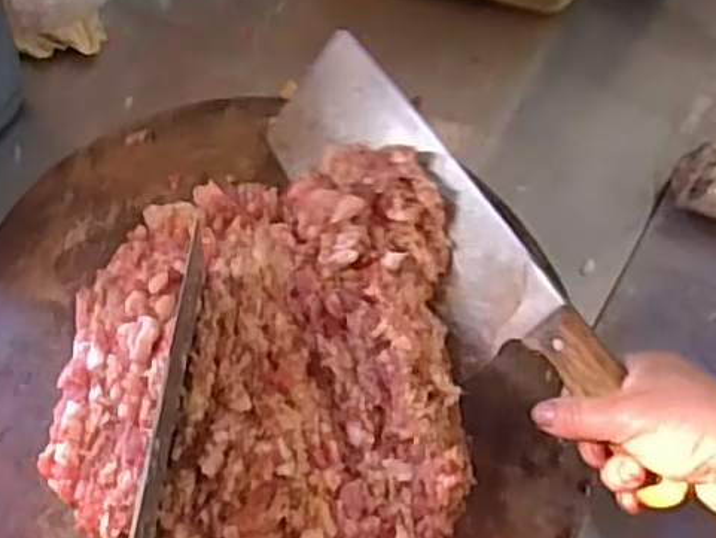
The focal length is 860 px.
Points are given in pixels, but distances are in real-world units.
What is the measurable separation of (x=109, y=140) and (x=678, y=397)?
0.38 metres

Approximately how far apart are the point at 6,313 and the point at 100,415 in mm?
102

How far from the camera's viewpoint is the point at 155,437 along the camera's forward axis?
1.334 feet

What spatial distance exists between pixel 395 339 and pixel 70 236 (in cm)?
22.4

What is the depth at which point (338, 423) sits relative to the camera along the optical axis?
48.9cm

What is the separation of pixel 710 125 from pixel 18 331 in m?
0.52

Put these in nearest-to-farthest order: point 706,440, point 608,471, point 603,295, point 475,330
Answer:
1. point 706,440
2. point 608,471
3. point 475,330
4. point 603,295

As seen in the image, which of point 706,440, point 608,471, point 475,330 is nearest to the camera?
point 706,440

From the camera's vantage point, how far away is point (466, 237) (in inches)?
20.11

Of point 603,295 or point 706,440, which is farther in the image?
point 603,295

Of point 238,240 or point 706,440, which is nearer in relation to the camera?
point 706,440

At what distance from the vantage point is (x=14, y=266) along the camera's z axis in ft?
1.74

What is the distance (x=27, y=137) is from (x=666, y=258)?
47.9 cm

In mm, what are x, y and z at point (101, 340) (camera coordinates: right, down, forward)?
(-153, 43, 497)

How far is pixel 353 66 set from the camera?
0.55 m

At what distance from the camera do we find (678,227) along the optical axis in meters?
0.68

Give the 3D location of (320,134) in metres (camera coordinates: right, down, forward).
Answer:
(-0.027, -0.084, 0.572)

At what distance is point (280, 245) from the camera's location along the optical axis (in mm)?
529

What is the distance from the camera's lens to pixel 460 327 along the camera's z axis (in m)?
0.51

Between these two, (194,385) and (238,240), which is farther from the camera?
(238,240)

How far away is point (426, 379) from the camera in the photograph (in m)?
0.48

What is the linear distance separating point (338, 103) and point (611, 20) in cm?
33.1

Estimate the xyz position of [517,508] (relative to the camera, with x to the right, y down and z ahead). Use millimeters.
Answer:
(91, 142, 509)
